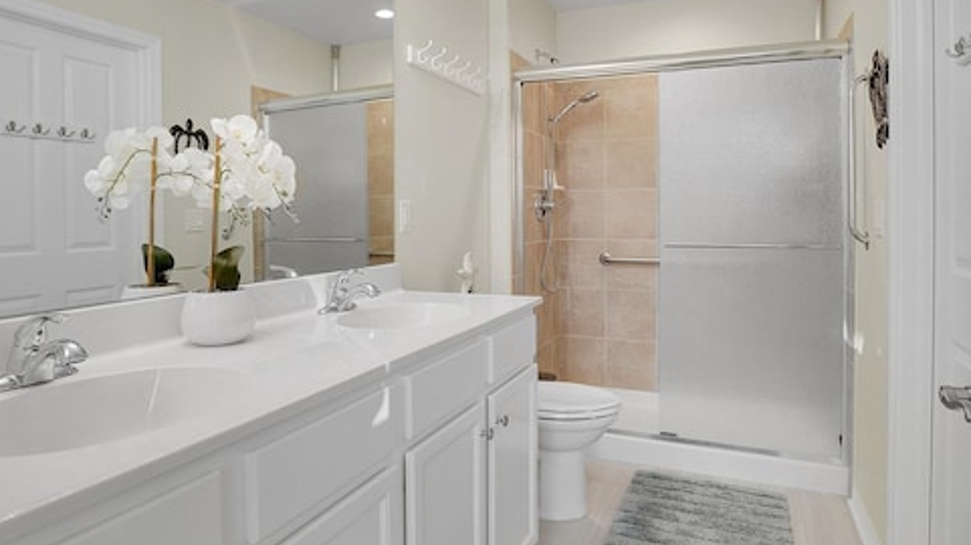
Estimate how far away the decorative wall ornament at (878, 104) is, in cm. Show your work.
Endpoints: (877, 49), (877, 147)
Real span ≈ 31.1 cm
Apparent span = 147 - 49 = 98 px
Focal length ≈ 610 px
Depth = focal length × real span / apparent span = 610 × 31.1 / 98 = 193.6 cm
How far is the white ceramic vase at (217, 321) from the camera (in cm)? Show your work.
Endpoints: (180, 319), (255, 319)
Real span ≈ 16.2 cm
Apparent span = 255 - 180 = 75 px
Depth = focal length × real span / apparent span = 610 × 16.2 / 75 = 131.8 cm
